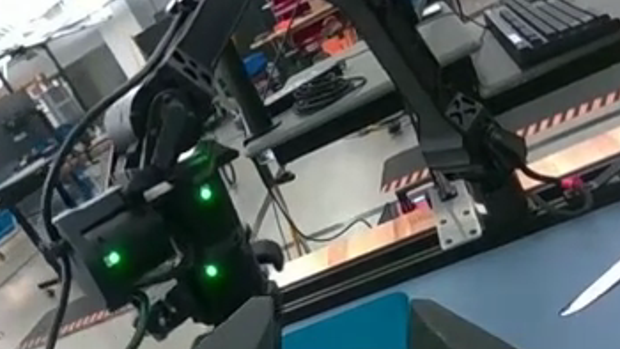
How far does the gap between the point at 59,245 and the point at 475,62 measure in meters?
0.900

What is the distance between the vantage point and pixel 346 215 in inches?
120.10

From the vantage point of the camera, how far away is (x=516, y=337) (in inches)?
20.44

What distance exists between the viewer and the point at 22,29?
500.2cm

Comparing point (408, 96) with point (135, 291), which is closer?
point (135, 291)

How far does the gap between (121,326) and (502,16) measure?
2.872 meters

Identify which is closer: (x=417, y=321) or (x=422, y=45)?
(x=417, y=321)

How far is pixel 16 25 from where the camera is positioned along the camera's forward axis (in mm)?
4985

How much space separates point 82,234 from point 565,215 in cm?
51.3

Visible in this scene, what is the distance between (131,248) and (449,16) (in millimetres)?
1019

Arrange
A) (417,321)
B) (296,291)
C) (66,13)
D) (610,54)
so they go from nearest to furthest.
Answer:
(417,321), (296,291), (610,54), (66,13)

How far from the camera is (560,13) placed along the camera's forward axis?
3.420ft

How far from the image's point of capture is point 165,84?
16.68 inches

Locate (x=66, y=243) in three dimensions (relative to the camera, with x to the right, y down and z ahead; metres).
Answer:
(-0.173, 0.049, 0.399)

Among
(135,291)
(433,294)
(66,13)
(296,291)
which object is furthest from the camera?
(66,13)

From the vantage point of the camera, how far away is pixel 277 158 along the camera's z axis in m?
1.108

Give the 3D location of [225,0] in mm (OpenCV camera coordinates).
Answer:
(-67, -136, 461)

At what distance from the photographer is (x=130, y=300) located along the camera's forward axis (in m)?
0.421

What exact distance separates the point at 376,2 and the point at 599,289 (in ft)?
1.097

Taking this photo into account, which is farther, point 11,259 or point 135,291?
point 11,259

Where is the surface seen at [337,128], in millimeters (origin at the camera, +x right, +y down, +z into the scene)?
(49, -82, 1062)

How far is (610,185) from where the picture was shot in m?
0.632

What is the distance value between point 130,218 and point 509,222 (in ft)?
1.445
